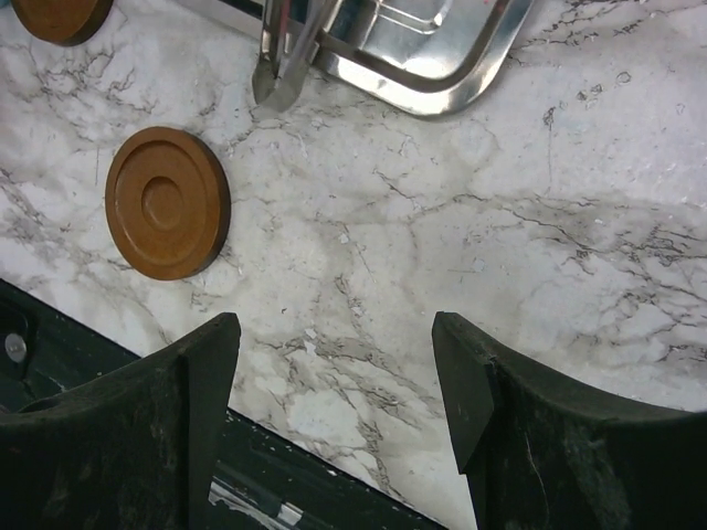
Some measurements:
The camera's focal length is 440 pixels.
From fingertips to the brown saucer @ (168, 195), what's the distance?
Approximately 219 mm
